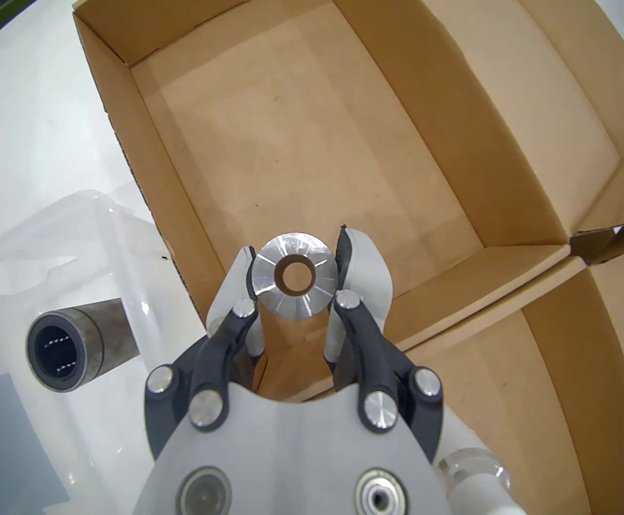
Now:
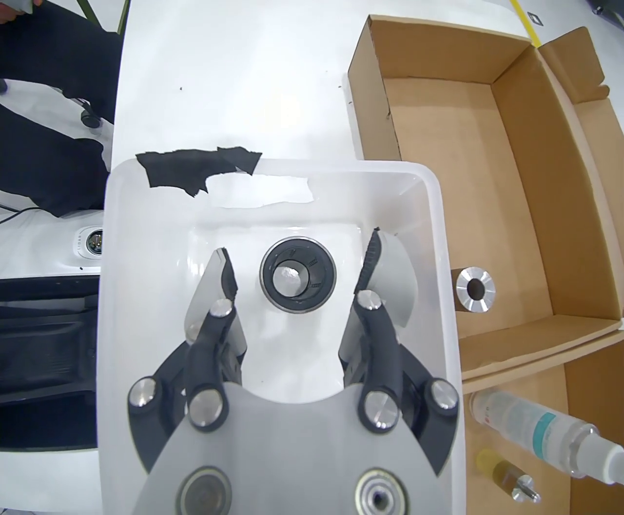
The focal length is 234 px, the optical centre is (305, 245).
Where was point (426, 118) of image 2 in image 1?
[230, 66]
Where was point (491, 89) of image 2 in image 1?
out of view
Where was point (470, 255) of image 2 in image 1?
[331, 217]
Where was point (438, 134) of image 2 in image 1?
[251, 79]
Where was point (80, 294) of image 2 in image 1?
hidden
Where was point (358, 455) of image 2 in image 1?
on the gripper
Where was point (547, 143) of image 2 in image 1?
[387, 15]
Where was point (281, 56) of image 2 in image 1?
[64, 86]
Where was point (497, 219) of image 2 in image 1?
[362, 154]
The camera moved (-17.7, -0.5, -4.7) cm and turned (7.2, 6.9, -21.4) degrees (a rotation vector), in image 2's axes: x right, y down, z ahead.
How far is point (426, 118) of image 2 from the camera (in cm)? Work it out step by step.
Same point in image 1: (230, 66)
Lens distortion: small
Corrected for the turn = (230, 66) rotated by (-7.2, -6.9, 21.4) degrees = (269, 86)
Shift in x = 269 − 426 = -157 px
Pixels from centre = 269 − 305 = -36 px
Depth = (focal length × move right − pixels from centre × move ahead) ÷ shift = (234 × (-17.7) − (-36) × (-4.7)) ÷ (-157) = (-4141.8 − 169.2) ÷ (-157) = -4311 ÷ (-157) = 27.5 cm
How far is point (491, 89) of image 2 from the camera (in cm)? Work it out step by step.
Same point in image 1: out of view, so can't triangulate
Estimated depth ≈ 28.7 cm
